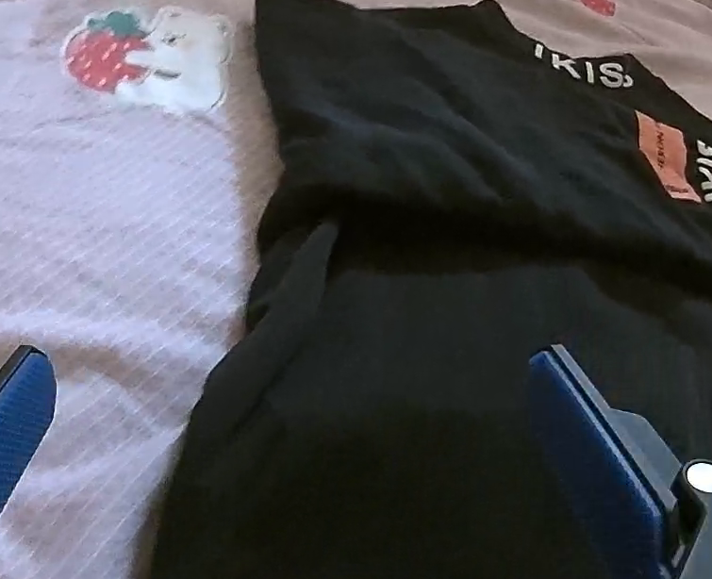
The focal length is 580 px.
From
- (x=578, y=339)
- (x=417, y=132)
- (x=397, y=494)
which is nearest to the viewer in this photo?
(x=397, y=494)

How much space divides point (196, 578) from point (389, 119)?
0.188 metres

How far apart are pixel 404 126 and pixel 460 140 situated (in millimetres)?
25

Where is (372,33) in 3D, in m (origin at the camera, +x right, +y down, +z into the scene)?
(0.011, -0.128, 0.274)

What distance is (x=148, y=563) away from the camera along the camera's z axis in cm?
13.3

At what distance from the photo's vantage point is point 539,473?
0.175 meters

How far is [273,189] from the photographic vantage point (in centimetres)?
23.3

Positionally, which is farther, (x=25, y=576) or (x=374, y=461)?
(x=374, y=461)

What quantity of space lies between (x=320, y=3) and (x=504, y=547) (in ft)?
0.871

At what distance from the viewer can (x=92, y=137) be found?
0.219 metres

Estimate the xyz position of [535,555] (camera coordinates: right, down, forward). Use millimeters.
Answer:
(56, 83, 161)

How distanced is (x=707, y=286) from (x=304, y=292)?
0.213 metres

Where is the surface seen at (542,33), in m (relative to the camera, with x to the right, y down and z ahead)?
(0.147, -0.187, 0.396)

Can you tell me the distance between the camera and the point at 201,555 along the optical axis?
134mm

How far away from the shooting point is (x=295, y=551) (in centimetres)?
14.2

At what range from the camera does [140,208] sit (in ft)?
0.672

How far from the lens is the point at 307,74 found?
0.250 meters

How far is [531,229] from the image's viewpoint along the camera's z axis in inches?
9.12

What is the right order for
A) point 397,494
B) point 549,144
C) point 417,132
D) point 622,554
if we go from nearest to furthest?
1. point 622,554
2. point 397,494
3. point 417,132
4. point 549,144

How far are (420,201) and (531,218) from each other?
2.00 inches

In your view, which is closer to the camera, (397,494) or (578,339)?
(397,494)

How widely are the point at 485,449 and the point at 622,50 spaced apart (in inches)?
14.92

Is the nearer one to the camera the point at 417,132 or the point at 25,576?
the point at 25,576
